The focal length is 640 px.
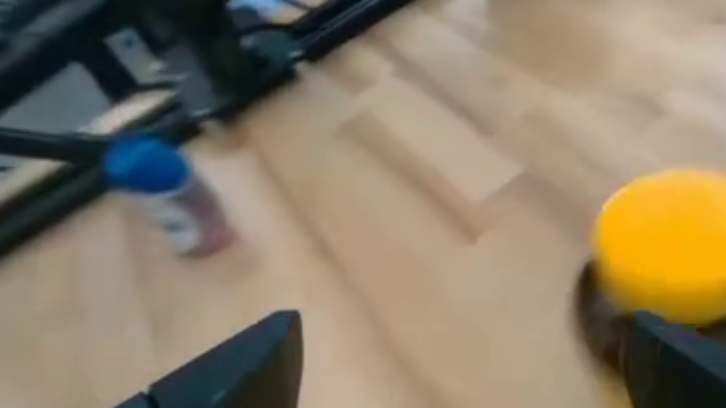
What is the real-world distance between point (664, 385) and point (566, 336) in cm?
24.2

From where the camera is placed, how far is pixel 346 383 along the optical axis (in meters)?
0.356

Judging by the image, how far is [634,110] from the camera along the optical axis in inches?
16.40

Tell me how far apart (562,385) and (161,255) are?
342 mm

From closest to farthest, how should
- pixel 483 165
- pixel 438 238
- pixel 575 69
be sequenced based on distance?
pixel 438 238 → pixel 483 165 → pixel 575 69

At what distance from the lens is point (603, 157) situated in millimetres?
397

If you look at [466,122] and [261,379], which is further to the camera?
[466,122]

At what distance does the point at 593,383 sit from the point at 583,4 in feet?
1.183

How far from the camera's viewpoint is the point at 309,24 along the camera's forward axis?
0.682 meters

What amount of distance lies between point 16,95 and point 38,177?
26.1 centimetres

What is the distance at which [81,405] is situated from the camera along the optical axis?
1.418 ft

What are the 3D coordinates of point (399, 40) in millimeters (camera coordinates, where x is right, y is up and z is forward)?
(37, 158, 621)

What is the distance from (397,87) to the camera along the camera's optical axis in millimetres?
559

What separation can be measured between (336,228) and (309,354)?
10.4cm

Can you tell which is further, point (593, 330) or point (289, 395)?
point (593, 330)

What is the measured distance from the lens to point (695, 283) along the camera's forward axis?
0.533 ft

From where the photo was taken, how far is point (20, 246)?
627 mm

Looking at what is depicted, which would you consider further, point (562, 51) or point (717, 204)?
point (562, 51)

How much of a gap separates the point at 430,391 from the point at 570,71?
27.6 centimetres

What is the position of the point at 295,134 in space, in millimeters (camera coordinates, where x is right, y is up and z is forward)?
(-58, 61, 570)

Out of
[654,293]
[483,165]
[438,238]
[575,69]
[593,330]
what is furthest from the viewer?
[575,69]

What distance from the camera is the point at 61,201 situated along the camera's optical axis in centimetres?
62.6

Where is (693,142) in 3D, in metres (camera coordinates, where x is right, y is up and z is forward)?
(0.202, 0.038, 0.375)
